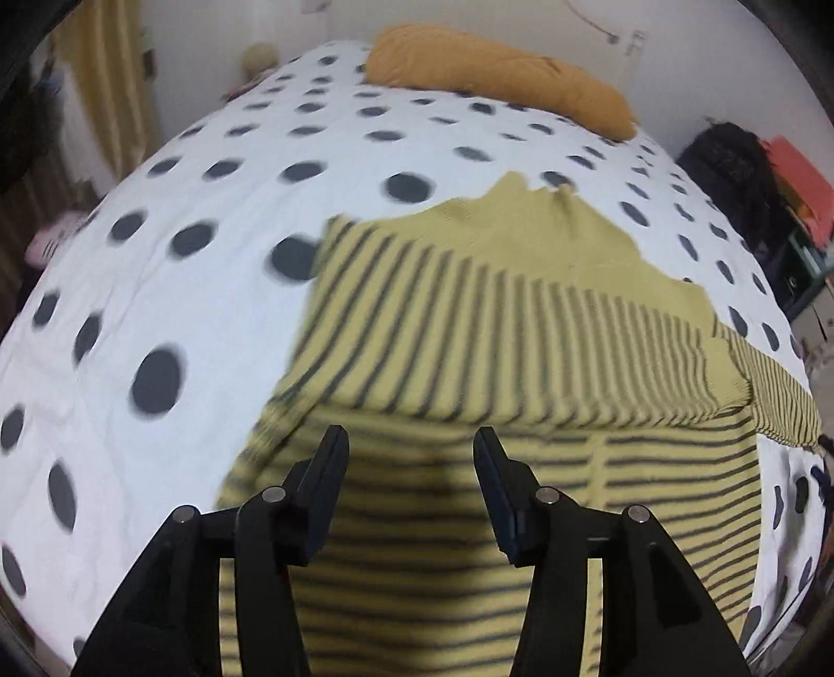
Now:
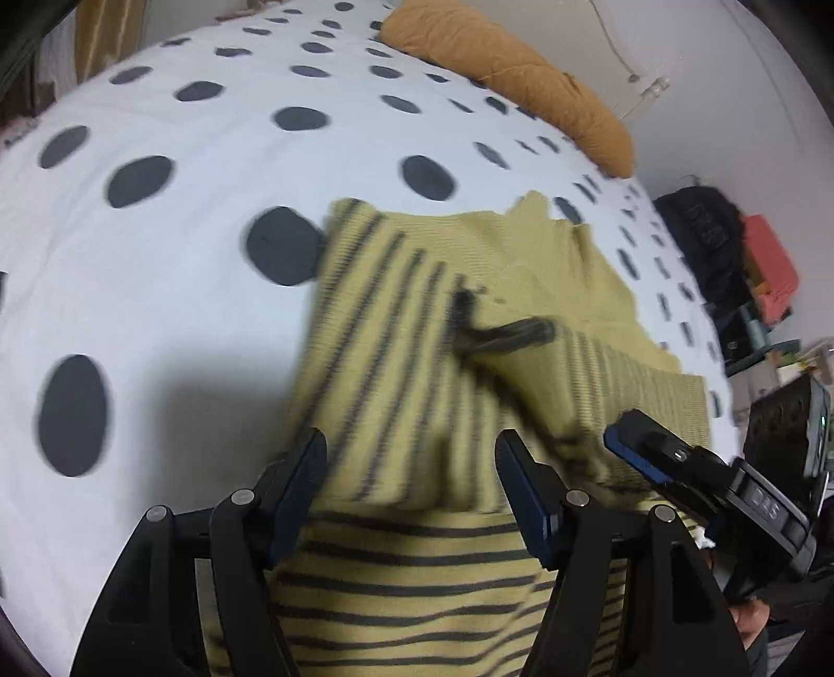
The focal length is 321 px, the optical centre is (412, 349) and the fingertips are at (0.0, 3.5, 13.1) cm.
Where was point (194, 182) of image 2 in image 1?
[230, 234]
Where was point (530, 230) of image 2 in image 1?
[507, 203]
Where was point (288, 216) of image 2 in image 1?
[294, 243]
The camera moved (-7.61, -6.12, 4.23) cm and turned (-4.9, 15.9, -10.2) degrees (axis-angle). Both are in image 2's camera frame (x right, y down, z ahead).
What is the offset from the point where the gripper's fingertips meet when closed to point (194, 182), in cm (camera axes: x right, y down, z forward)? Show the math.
Match in image 1: (230, 234)
Lens distortion: too large to triangulate
Depth: about 16.9 cm
Right of the camera: about -15.8 cm
Down from the camera: about -12.1 cm
From the fingertips = (right, down, depth) - fingertips = (-15.8, -12.1, 16.9) - (0.0, 3.5, 13.1) = (-15.8, -15.6, 3.8) cm
Between the fingers? no
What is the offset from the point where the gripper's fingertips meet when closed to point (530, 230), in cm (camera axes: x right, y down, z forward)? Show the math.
Match in image 1: (507, 203)
Lens distortion: large, but it mostly cancels out here
Corrected for the turn = (507, 203) rotated by (4.9, -15.9, 10.2) degrees = (444, 189)
Parallax in x = 444 - 530 = -86 px
Pixels from centre = 444 - 412 = 32 px
Depth = (focal length * move right - pixels from centre * move ahead) / parallax = (321 * (-7.61) - 32 * 4.23) / (-86) = (-2442.81 - 135.36) / (-86) = -2578.17 / (-86) = 30.0 cm
Right of the camera: about 12.3 cm
Down from the camera: about -12.3 cm
From the fingertips = (right, down, depth) - fingertips = (12.3, -12.3, 30.0) - (0.0, 3.5, 13.1) = (12.3, -15.8, 16.9) cm
Between the fingers? no
